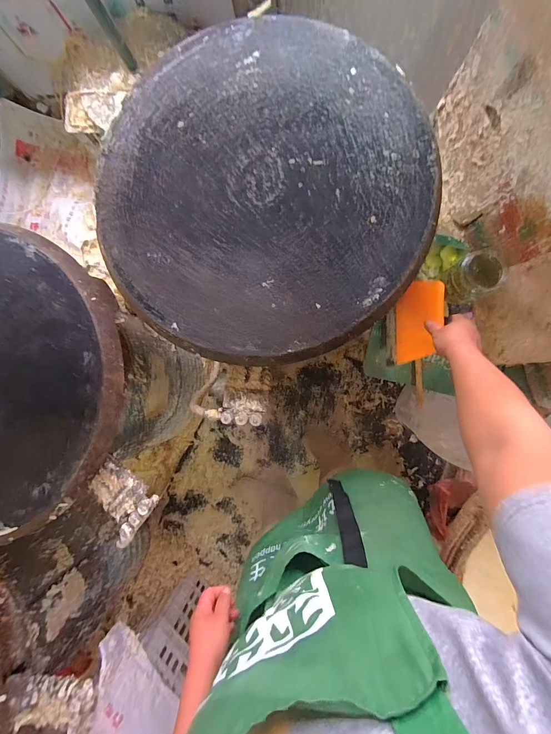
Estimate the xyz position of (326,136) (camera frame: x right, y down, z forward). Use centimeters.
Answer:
(9.0, -41.1, 56.0)

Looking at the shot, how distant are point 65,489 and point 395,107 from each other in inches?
36.67

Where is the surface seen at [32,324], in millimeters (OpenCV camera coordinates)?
(-478, -84, 619)

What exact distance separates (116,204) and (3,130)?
1.452m

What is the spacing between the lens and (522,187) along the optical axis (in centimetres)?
59.9

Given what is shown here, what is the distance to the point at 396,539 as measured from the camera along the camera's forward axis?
490 mm

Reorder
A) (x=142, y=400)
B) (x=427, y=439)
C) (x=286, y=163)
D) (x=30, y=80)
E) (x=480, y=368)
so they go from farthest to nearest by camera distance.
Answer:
1. (x=30, y=80)
2. (x=427, y=439)
3. (x=142, y=400)
4. (x=286, y=163)
5. (x=480, y=368)

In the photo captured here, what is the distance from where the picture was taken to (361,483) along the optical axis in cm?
73.9

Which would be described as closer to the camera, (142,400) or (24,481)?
(24,481)

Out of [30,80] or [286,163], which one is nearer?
[286,163]

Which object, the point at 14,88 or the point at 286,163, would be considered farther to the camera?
the point at 14,88

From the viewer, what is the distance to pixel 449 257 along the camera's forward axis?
757 millimetres

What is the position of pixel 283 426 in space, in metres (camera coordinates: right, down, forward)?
(0.034, 0.252, 1.326)

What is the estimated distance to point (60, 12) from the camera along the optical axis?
108.6 cm

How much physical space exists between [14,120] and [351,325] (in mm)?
1884

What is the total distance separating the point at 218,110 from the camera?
58.5 centimetres

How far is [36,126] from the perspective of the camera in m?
1.452

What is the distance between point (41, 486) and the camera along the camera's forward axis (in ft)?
1.974

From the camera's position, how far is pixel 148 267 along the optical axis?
59.2 cm

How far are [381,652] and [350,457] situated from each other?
3.582 feet

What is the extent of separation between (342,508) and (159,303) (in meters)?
0.520

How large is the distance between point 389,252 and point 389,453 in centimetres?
95.1

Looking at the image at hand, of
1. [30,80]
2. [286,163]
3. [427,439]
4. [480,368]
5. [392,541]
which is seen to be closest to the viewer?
[480,368]
